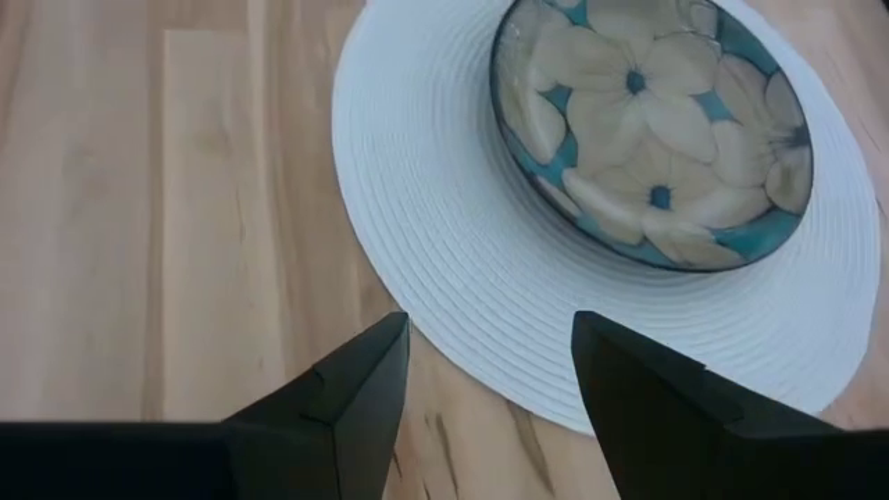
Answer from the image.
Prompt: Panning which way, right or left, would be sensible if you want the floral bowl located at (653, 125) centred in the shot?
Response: right

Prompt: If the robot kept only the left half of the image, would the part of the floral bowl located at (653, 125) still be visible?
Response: no

